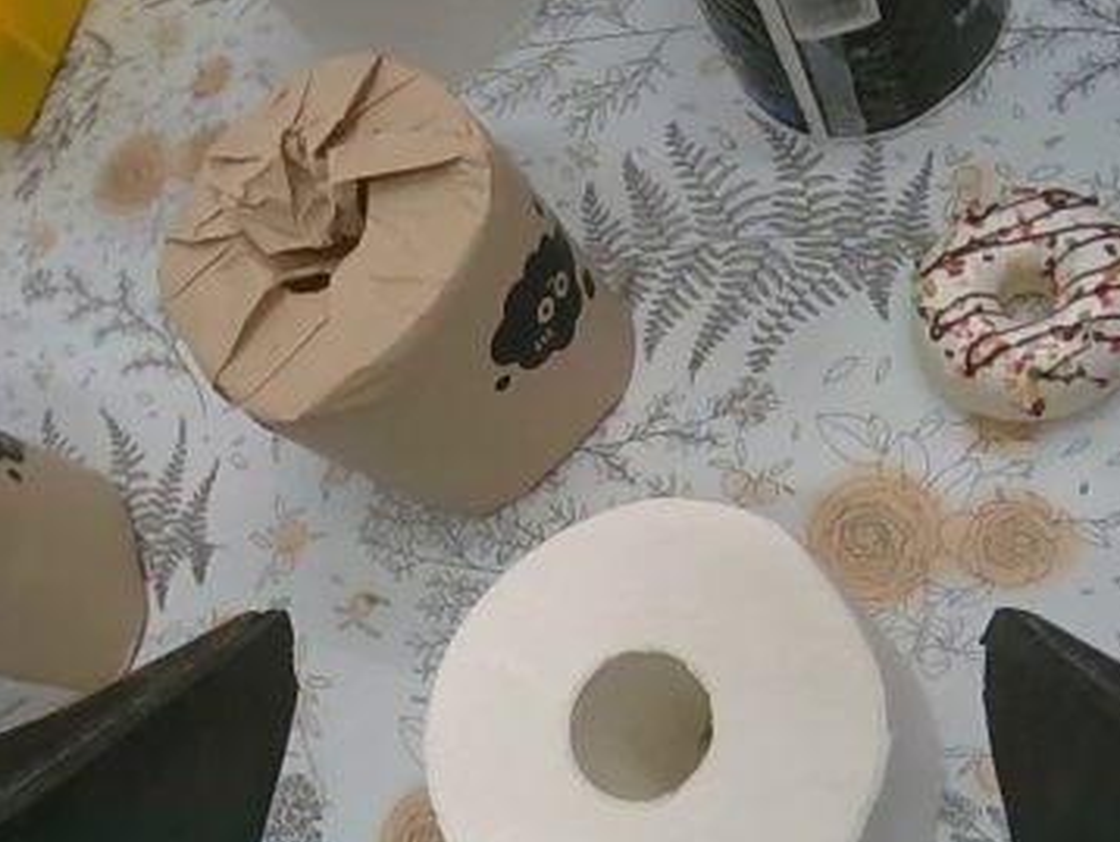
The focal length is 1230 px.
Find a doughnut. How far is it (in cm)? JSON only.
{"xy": [1043, 242], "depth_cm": 35.4}
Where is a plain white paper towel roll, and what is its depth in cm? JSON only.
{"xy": [683, 752], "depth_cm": 29.4}
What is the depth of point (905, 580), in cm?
37.1
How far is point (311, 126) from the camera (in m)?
0.337
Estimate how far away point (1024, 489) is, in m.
0.366
